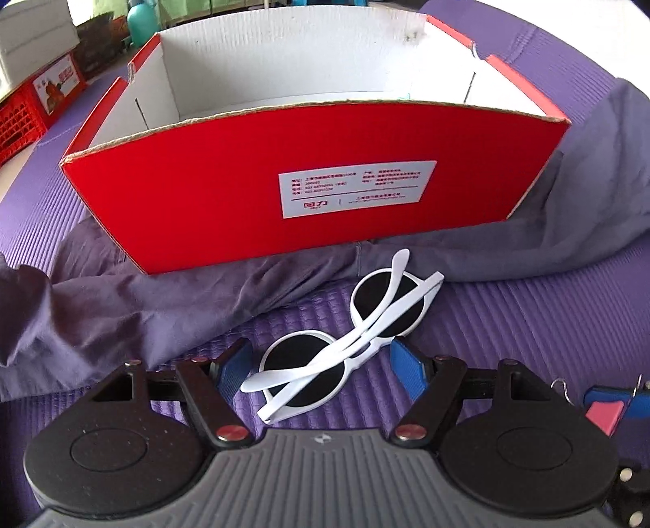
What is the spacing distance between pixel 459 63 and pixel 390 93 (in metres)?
0.11

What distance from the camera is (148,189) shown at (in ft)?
0.38

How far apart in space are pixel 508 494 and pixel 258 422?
0.12 m

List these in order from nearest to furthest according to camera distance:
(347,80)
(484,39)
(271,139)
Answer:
(271,139), (347,80), (484,39)

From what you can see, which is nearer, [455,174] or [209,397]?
[209,397]

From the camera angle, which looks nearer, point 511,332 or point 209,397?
point 209,397

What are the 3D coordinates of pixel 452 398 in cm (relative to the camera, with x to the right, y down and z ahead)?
(3.5, 3.5, 7.1)

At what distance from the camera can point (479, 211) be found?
0.624 feet

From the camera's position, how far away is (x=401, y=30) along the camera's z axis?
234 millimetres

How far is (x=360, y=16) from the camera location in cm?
21.8

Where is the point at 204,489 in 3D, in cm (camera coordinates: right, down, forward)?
(-2.1, 4.0, 4.2)

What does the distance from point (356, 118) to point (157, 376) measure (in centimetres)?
11.9

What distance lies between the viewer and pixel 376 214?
17.2 cm

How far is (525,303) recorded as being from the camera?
173 millimetres

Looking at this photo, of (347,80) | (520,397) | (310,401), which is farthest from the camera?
(347,80)

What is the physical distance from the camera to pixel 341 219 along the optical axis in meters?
0.17

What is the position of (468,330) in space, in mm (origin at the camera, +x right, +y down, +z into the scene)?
(88, 37, 165)

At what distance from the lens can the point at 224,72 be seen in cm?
24.6

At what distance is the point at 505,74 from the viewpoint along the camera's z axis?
0.518ft

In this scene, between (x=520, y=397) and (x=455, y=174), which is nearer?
(x=520, y=397)

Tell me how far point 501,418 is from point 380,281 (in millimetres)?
121

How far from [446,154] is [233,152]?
0.330ft

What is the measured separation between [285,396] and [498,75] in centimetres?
25.5
